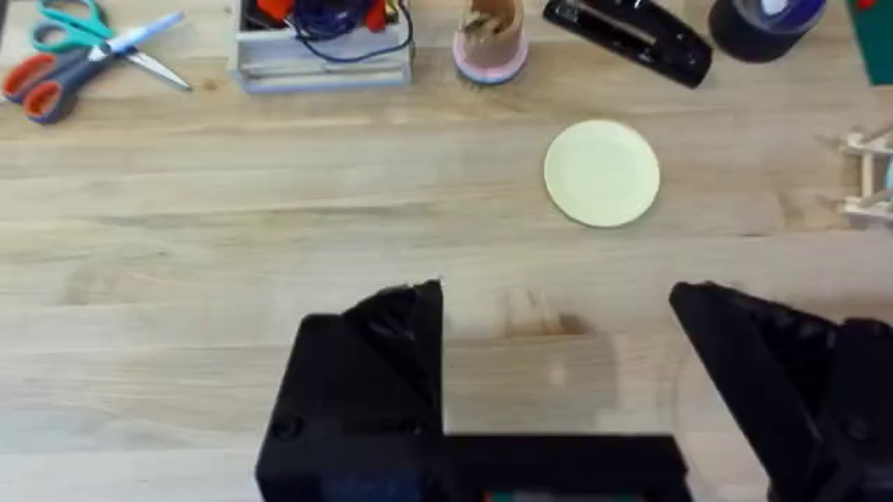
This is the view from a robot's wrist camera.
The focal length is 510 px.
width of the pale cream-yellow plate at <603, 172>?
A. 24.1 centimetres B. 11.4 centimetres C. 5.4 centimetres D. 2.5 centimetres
B
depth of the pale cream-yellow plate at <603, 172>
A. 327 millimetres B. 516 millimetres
B
